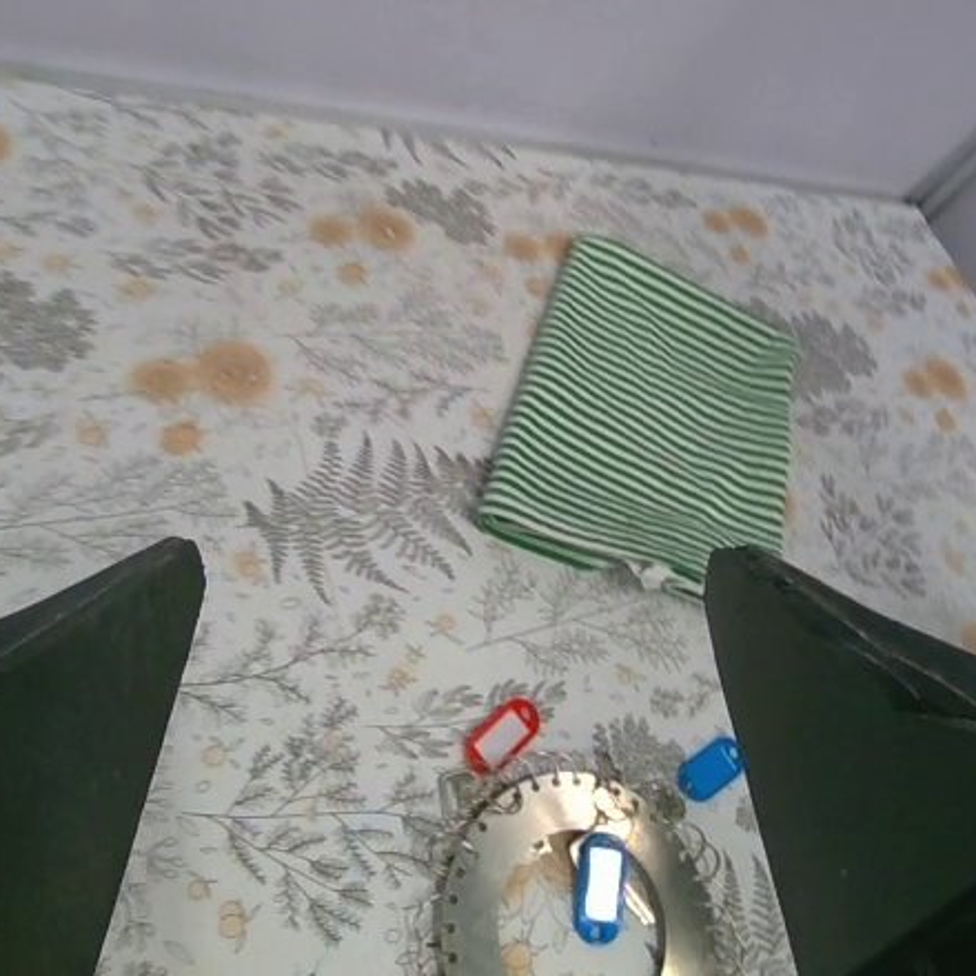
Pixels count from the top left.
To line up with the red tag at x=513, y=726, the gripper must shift right.
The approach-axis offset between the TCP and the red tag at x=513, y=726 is 0.09 metres.
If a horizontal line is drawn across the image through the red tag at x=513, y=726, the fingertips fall above it.
